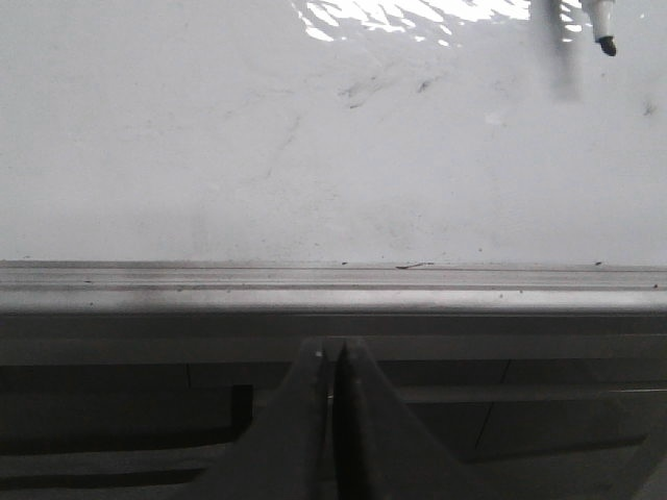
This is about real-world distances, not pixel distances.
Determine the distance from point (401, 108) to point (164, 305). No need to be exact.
120 mm
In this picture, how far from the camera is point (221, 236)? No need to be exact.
The camera is 199 mm from point (221, 236).
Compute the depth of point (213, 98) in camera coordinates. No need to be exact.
200 mm, roughly.
